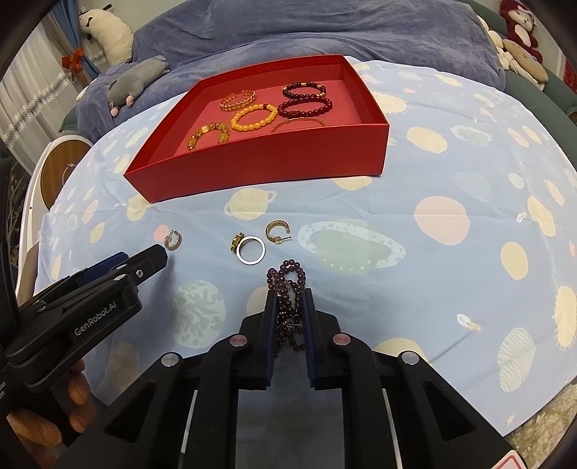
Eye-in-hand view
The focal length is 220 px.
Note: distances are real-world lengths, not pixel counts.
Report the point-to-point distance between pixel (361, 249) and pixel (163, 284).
Just about 152 mm.
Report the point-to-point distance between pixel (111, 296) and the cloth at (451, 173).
Just about 258 mm.
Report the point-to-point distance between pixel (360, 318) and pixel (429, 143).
Just about 188 mm.
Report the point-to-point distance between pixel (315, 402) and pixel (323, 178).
Just about 163 mm.
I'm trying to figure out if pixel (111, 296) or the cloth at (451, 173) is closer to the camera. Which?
Pixel (111, 296) is closer.
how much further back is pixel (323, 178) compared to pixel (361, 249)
Something like 37 mm.
